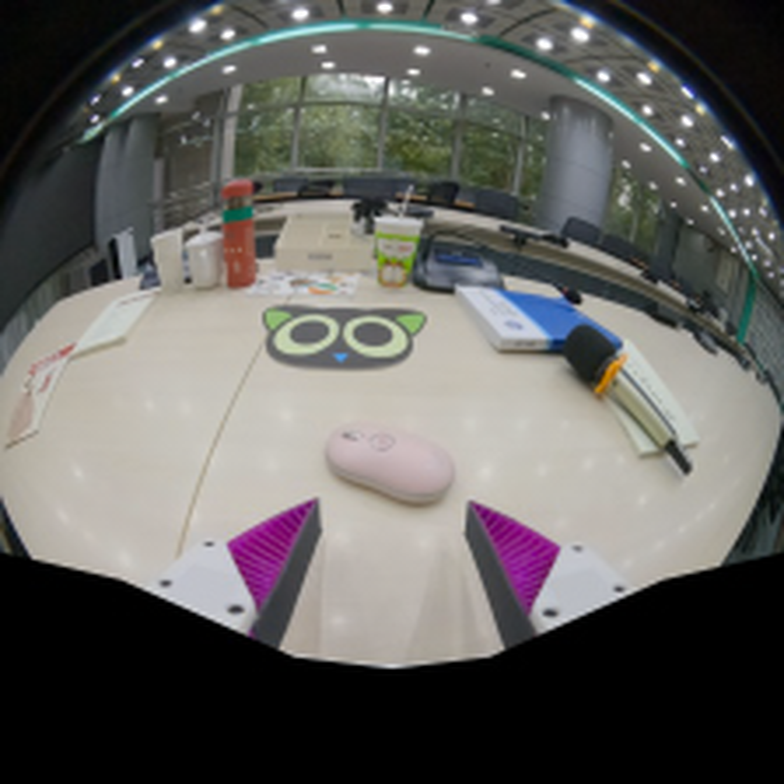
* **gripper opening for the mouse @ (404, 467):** 4.7 centimeters
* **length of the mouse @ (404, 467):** 10.3 centimeters
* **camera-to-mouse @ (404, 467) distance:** 22.5 centimeters
